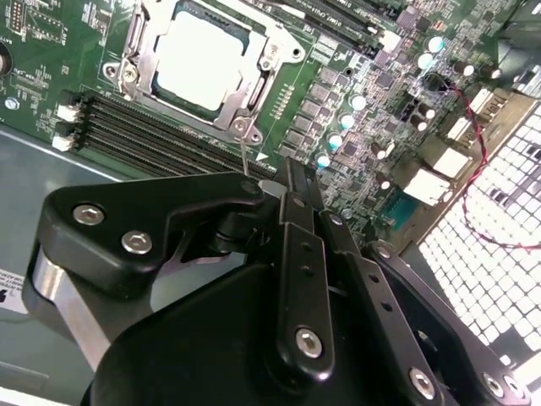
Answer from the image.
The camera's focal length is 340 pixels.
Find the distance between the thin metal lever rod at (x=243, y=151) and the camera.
approximately 21.6 centimetres
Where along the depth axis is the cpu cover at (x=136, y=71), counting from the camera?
approximately 19.0 centimetres
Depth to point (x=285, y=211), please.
approximately 10.8 centimetres
